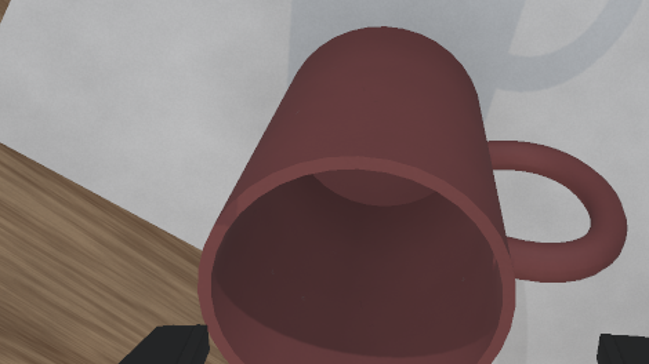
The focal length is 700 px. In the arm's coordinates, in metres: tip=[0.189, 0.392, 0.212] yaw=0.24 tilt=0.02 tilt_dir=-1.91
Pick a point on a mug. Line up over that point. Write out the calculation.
Mug: pixel (377, 247)
Going straight down, the gripper lands at: (413, 118)
Error right in the image ≈ -0.010 m
Error up in the image ≈ -0.037 m
Image right, in the arm's axes = (cos(yaw), sin(yaw)) = (cos(0.24), sin(0.24)) = (0.971, 0.238)
Image up, in the arm's axes = (-sin(yaw), cos(yaw)) = (-0.238, 0.971)
Move = error right · image right + error up · image up = -0.010 · (0.971, 0.238) + (-0.037) · (-0.238, 0.971) = (-0.001, -0.038) m
New position = tip + move = (0.189, 0.392) + (-0.001, -0.038) = (0.188, 0.354) m
Length of the move = √((-0.001)² + (-0.038)²) = 0.038 m
Lined up already (within 0.02 m)? 0.038 ≥ 0.02, so no
